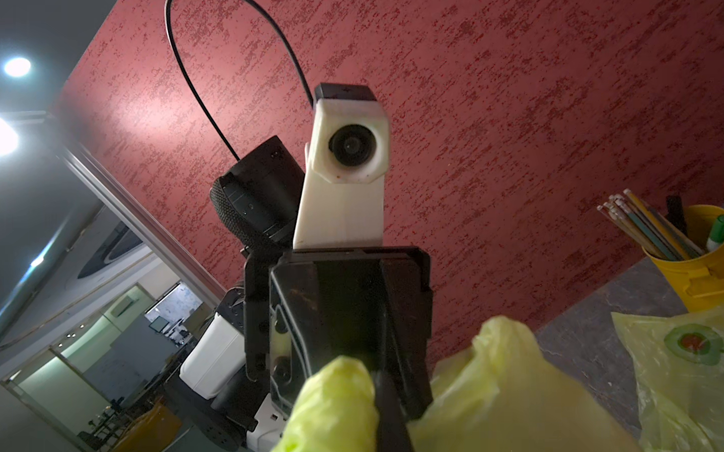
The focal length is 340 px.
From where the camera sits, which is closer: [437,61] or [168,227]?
[437,61]

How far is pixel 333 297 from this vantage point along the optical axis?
0.569ft

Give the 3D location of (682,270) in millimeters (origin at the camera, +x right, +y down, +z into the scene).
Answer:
(385, 49, 411)

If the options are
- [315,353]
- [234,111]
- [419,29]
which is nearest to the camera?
[315,353]

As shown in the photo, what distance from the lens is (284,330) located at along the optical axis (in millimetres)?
158

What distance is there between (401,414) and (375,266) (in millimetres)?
97

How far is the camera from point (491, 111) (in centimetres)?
57.7

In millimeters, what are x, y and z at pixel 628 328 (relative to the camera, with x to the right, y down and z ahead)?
(337, 120, 438)

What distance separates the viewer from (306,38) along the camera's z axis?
0.57 metres

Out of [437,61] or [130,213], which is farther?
[130,213]

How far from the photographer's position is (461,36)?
0.54m

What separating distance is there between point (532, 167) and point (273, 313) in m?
0.58

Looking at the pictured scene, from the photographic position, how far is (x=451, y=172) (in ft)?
2.03

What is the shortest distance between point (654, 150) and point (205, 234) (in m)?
0.85

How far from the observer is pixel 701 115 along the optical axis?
1.797 feet

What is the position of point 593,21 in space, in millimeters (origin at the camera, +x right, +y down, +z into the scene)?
(367, -303, 519)

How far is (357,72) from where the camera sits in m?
0.58

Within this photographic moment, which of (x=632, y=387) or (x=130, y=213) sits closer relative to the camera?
(x=632, y=387)

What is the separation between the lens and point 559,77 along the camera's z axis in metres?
0.55

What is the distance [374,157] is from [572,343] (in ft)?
1.89

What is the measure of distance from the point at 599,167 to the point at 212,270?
779mm

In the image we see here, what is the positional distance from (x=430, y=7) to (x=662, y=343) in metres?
0.54

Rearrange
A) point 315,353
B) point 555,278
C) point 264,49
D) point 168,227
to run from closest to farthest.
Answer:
point 315,353
point 264,49
point 555,278
point 168,227
